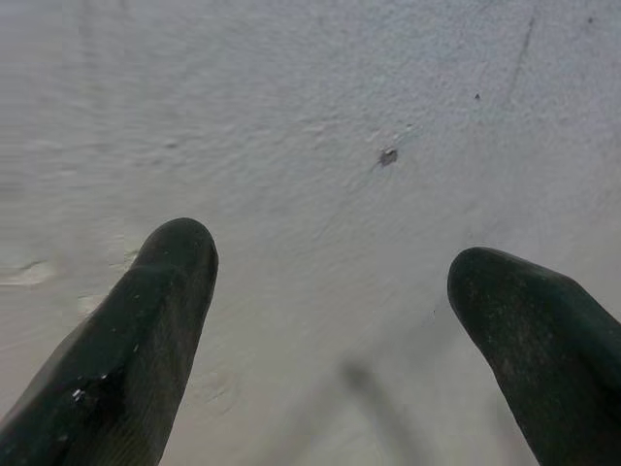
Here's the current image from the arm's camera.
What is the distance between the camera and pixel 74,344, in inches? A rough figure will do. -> 2 in
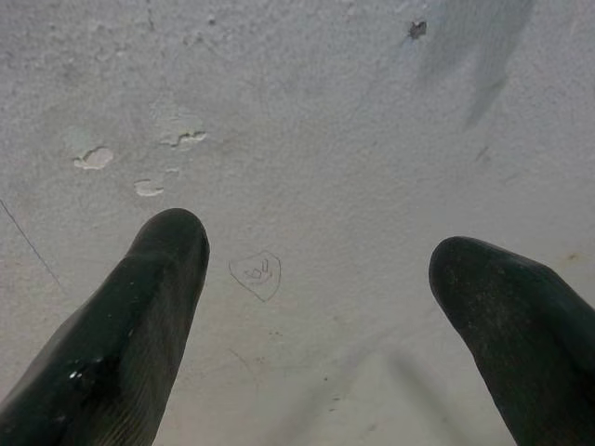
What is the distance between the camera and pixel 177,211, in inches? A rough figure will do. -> 4 in
